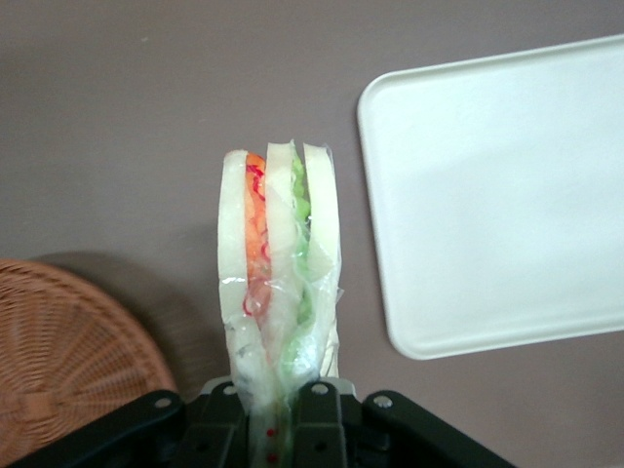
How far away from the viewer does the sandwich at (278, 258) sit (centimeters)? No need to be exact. Its depth is about 14 cm.
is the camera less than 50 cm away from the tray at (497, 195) Yes.
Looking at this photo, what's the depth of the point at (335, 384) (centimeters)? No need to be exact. I'd estimate 13 cm.
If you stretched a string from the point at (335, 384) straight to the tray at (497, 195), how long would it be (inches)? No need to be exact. Somewhere around 11 in.
